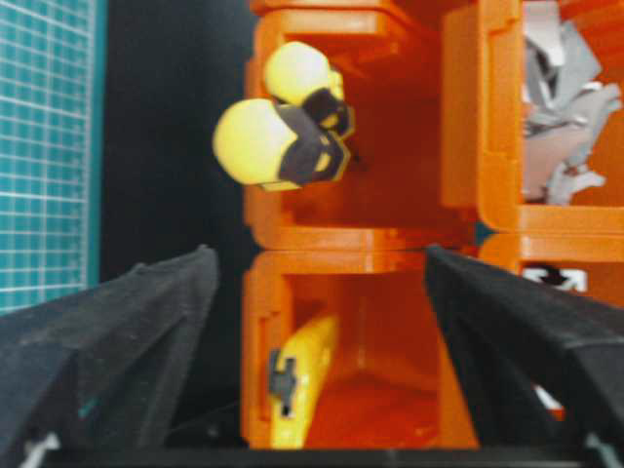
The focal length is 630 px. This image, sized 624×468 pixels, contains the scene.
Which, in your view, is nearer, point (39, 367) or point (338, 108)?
point (39, 367)

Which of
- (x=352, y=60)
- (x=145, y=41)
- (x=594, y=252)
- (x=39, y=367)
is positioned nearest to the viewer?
(x=39, y=367)

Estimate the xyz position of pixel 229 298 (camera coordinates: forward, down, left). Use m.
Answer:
(0.492, 0.043, 0.061)

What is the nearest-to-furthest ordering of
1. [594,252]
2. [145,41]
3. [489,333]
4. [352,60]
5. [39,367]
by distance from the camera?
1. [39,367]
2. [489,333]
3. [594,252]
4. [352,60]
5. [145,41]

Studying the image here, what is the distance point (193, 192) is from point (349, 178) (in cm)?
11.9

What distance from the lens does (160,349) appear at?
0.13 metres

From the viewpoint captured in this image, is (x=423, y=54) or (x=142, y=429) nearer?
(x=142, y=429)

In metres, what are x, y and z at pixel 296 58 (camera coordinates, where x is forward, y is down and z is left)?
(0.233, -0.068, 0.004)

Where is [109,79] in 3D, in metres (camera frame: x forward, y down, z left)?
(0.381, -0.099, 0.119)

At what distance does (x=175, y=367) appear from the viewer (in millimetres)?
132

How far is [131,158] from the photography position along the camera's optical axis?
0.40 metres

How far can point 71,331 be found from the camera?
94mm

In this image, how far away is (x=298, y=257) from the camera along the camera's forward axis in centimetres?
26.8

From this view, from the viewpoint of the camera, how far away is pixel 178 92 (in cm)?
43.6

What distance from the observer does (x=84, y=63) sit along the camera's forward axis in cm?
36.4

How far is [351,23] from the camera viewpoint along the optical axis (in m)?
0.27

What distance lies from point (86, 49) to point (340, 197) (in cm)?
17.3

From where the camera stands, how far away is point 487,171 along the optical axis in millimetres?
229

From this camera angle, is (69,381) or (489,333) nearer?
(69,381)

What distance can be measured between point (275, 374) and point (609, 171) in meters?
0.20

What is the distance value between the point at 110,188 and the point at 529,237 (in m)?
0.26

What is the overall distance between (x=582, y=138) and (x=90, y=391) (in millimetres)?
206

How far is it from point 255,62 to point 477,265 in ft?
0.58
